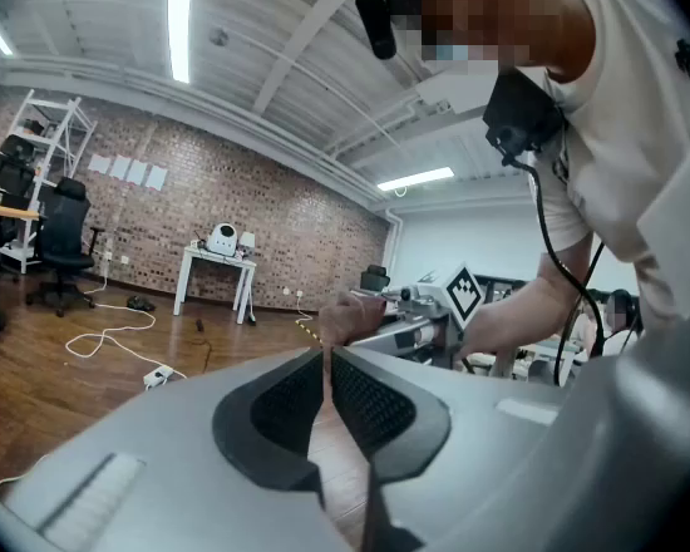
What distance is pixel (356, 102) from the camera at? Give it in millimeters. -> 1608
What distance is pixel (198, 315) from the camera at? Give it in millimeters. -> 1655
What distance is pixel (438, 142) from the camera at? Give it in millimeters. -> 1950
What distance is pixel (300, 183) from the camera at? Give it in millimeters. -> 2598
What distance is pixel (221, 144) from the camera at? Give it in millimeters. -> 1787
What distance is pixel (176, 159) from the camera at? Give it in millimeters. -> 1495
